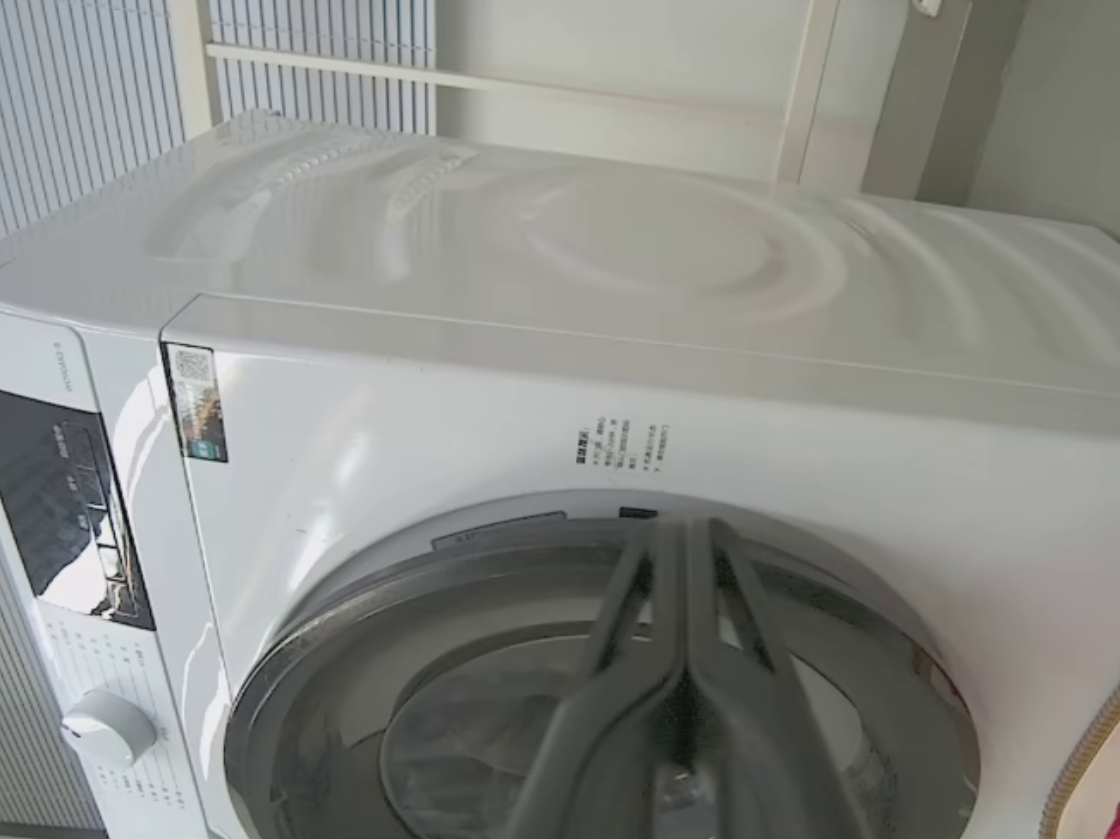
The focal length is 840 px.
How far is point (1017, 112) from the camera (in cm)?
107.0
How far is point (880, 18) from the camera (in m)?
1.250
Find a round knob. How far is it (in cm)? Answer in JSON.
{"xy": [104, 722], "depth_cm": 51.8}
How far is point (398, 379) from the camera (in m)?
0.418
